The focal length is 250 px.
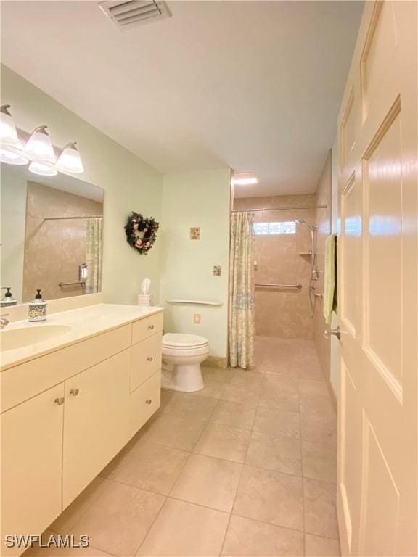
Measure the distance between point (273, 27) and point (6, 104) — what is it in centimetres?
148

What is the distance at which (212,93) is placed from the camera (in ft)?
5.41

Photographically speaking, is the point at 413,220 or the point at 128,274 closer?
the point at 413,220

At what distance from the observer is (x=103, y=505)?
1.22 meters

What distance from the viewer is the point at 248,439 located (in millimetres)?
1703

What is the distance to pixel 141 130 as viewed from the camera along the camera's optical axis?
6.88 ft

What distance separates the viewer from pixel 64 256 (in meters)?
1.79

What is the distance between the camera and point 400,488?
1.47 ft

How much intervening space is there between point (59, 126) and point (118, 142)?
62cm

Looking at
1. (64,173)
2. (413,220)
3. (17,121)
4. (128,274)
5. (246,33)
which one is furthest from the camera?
(128,274)

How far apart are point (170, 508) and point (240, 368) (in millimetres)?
1782

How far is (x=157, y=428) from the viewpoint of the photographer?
179 centimetres

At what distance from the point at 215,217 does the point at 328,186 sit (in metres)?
1.22

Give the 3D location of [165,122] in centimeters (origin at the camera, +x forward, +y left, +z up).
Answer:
(199, 35, 124)

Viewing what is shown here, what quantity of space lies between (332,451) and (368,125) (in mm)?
1810

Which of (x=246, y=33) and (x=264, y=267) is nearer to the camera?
(x=246, y=33)

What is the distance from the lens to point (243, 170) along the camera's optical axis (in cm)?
293

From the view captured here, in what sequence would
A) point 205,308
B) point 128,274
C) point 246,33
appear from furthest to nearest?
1. point 205,308
2. point 128,274
3. point 246,33

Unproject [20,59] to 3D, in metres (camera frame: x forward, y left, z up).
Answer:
(1.39, 1.04, 1.22)

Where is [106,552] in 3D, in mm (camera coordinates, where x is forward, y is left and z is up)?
(1014, 416, -1110)

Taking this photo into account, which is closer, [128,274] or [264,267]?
[128,274]

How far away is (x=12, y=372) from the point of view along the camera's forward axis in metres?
0.83

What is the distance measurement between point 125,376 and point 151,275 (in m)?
1.60
